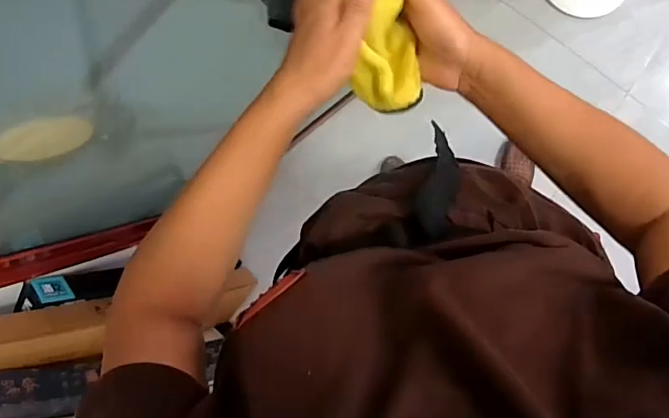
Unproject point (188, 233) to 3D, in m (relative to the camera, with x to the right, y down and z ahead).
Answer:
(-0.110, 0.023, 0.382)

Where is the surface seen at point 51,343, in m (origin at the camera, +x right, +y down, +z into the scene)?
(-0.643, 0.350, 1.029)

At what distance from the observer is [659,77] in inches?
45.58

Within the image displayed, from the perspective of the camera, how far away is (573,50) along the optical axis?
49.39 inches

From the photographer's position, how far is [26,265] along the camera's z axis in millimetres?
1017

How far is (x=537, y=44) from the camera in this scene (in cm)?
130.6

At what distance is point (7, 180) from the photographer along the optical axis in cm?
81.7

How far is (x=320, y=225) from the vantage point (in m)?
0.469

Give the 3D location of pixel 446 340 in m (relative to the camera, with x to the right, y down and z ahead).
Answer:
(0.061, 0.078, 0.285)

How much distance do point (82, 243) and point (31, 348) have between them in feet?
0.955

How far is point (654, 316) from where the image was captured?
23.0 centimetres

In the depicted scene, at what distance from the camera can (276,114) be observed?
38.4 centimetres

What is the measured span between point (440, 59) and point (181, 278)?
0.908ft

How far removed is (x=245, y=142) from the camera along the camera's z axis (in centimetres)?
38.8
